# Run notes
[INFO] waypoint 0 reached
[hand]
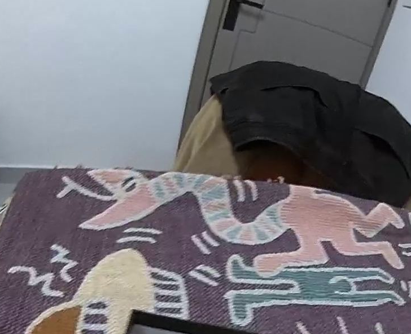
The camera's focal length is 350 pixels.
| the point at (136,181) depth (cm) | 44 |
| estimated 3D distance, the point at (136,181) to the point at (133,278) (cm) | 15 |
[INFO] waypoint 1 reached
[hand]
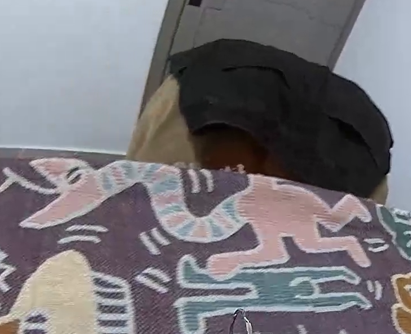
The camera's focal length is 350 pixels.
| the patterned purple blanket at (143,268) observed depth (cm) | 32 |
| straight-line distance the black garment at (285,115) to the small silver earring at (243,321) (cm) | 45 |
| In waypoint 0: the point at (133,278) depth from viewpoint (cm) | 32 |
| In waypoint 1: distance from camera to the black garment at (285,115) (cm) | 64 |
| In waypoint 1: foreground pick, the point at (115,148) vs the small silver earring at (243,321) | small silver earring at (243,321) |
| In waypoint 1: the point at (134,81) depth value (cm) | 159 |
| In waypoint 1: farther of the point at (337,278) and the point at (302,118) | point at (302,118) |
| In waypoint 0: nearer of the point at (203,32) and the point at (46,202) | point at (46,202) |
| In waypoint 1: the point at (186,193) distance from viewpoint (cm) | 42 |
